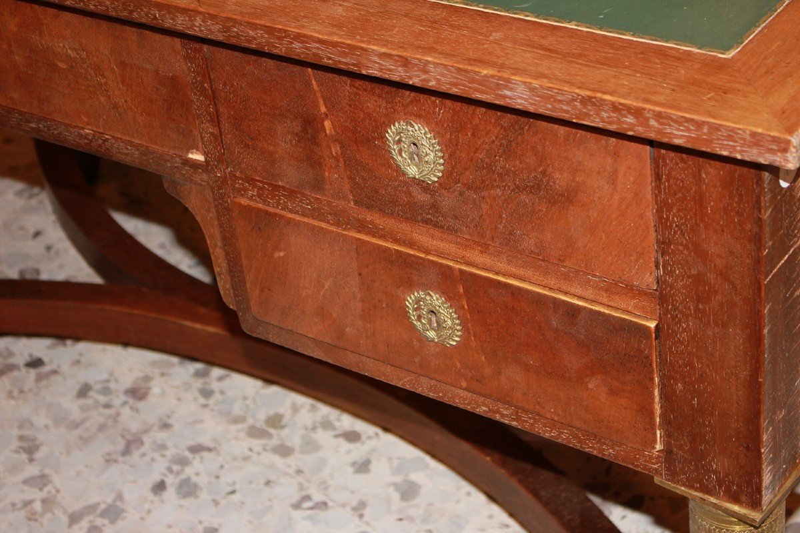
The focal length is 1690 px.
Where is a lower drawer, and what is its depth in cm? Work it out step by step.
Position in the image: (455, 325)
Edges: (241, 248), (653, 392)
Size in pixels = √((653 − 241)² + (392 − 248)²) = 436 px
Actual size ≈ 34.5 cm
Depth = focal length × actual size / size in pixels = 1690 × 34.5 / 436 = 133.7 cm
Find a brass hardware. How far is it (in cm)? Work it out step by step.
Position in the image: (415, 151)
Edges: (393, 124), (437, 180)
Size in pixels = √((437 − 393)² + (180 − 124)²) = 71 px
Actual size ≈ 5.4 cm
Depth = focal length × actual size / size in pixels = 1690 × 5.4 / 71 = 128.5 cm
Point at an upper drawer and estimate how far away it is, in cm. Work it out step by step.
Position in the image: (477, 156)
Edges: (217, 98), (649, 223)
Size in pixels = √((649 − 217)² + (223 − 98)²) = 450 px
Actual size ≈ 33.3 cm
Depth = focal length × actual size / size in pixels = 1690 × 33.3 / 450 = 125.1 cm
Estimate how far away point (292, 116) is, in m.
1.330
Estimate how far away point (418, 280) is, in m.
1.334
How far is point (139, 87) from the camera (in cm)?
143.2
